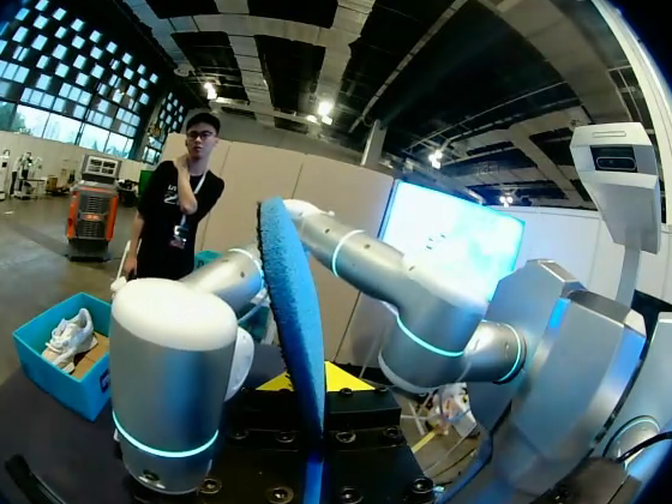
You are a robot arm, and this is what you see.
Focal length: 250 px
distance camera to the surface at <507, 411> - 1.2 ft
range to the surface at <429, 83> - 12.1 ft
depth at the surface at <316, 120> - 21.2 ft
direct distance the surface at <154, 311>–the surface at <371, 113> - 21.6 ft
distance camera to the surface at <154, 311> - 0.4 ft
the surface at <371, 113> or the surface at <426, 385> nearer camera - The surface at <426, 385>
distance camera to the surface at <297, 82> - 16.7 ft
